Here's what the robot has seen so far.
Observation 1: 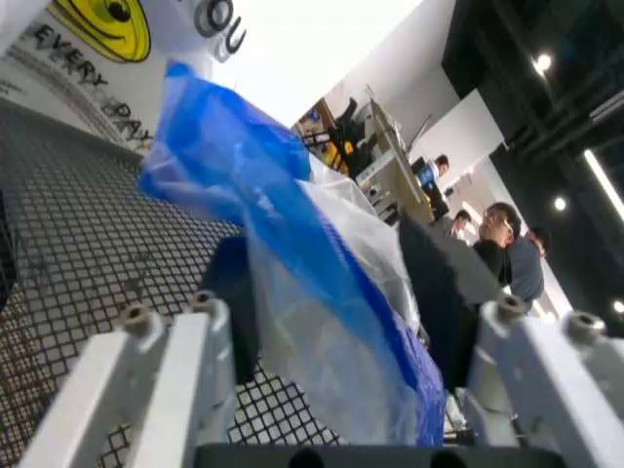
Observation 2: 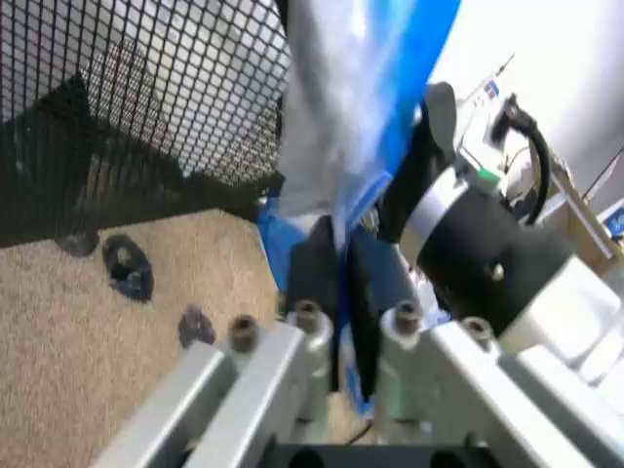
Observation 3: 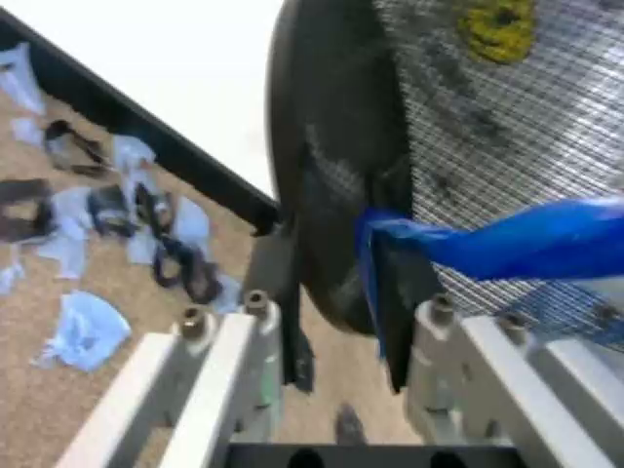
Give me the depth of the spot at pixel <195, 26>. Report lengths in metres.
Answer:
around 0.347 m
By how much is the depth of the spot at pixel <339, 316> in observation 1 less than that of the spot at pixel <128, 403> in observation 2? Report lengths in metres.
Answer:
0.263 m
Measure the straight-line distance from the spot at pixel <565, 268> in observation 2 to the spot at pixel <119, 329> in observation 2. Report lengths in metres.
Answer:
around 0.456 m
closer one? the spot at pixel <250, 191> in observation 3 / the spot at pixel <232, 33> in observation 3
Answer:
the spot at pixel <232, 33> in observation 3
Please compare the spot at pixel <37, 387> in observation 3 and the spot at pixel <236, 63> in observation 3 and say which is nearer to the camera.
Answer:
the spot at pixel <37, 387> in observation 3
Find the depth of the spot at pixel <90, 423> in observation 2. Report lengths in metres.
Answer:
around 0.342 m
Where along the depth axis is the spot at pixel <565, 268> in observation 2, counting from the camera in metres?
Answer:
around 0.144 m
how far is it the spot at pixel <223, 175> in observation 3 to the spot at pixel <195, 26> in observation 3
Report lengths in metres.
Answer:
around 0.151 m
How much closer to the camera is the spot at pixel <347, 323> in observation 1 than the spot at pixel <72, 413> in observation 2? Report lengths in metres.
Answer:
0.217 m
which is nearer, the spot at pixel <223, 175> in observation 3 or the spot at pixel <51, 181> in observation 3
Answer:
the spot at pixel <51, 181> in observation 3
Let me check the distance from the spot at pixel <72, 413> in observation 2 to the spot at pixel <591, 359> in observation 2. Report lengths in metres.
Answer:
around 0.436 m
